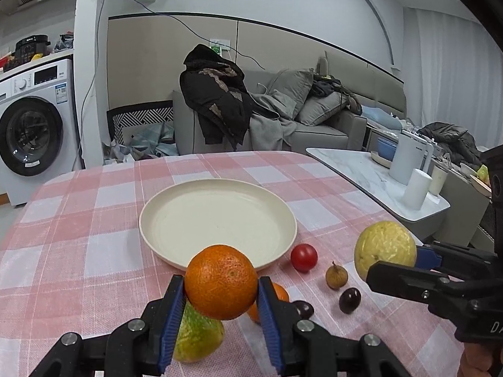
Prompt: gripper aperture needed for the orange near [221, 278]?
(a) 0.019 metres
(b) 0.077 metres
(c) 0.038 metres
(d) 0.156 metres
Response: (c) 0.038 metres

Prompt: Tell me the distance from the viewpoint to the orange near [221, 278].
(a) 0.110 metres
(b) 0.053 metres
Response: (a) 0.110 metres

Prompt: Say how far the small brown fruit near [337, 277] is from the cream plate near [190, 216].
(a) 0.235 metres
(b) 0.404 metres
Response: (a) 0.235 metres

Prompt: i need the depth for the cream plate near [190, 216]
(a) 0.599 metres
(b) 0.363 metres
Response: (b) 0.363 metres

